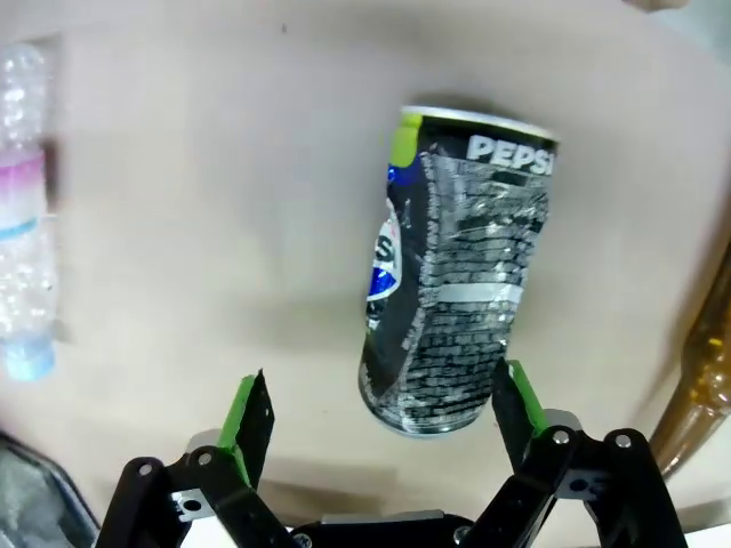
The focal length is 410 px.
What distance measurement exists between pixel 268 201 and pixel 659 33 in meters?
0.180

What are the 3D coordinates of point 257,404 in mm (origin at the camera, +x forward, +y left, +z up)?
(130, 35, -40)

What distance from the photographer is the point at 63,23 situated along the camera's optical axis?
130 millimetres

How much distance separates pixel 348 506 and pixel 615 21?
0.973 ft

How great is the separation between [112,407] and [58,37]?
0.710 feet

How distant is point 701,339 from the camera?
153 mm

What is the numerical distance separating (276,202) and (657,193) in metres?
0.162

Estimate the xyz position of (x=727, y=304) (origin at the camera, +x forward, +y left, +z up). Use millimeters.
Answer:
(142, -168, -10)

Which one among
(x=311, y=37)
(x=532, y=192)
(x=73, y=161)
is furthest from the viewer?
(x=73, y=161)

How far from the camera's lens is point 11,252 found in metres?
0.143

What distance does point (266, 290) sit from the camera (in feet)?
0.590

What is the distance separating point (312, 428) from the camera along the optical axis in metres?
0.214

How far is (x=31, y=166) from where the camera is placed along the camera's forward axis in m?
0.143

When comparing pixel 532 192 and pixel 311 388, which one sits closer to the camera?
pixel 532 192

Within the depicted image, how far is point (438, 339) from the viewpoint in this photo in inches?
5.20

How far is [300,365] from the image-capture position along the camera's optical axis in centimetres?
19.6

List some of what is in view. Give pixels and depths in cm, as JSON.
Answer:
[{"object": "black can", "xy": [463, 268], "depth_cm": 12.2}]

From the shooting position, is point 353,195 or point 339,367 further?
point 339,367
